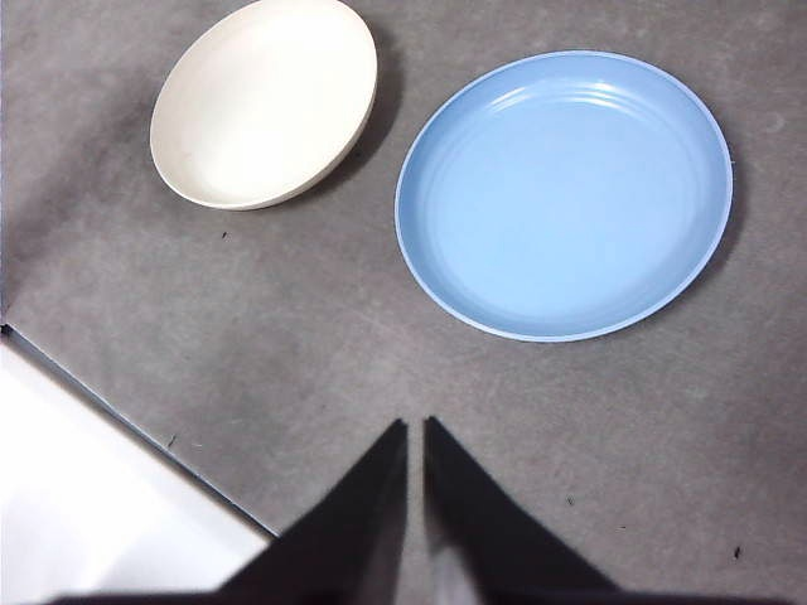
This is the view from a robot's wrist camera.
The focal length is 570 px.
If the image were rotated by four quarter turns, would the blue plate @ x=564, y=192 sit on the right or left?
right
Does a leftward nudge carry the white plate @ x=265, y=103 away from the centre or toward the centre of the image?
away from the centre
